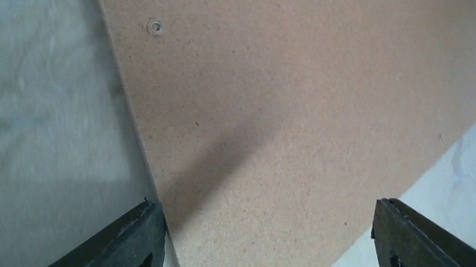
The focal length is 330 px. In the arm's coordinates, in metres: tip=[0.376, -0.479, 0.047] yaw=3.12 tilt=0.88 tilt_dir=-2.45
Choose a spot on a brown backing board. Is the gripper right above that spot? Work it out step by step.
Brown backing board: pixel (311, 74)
Going straight down, the gripper lands at: (224, 205)
Gap right in the picture: about 0.041 m
Gap up in the picture: about 0.049 m
Picture right, in the arm's axes = (cos(yaw), sin(yaw)) = (cos(3.12), sin(3.12)) = (-1.000, 0.022)
Picture up, in the arm's axes = (-sin(yaw), cos(yaw)) = (-0.022, -1.000)
Move = gap right * picture right + gap up * picture up = 0.041 * (-1.000, 0.022) + 0.049 * (-0.022, -1.000) = (-0.042, -0.048) m
New position = tip + move = (0.376, -0.479) + (-0.042, -0.048) = (0.334, -0.527) m
Length of the move = sqrt((-0.042)^2 + (-0.048)^2) = 0.064 m
Lined up (within 0.02 m)? 0.064 >= 0.02, so no
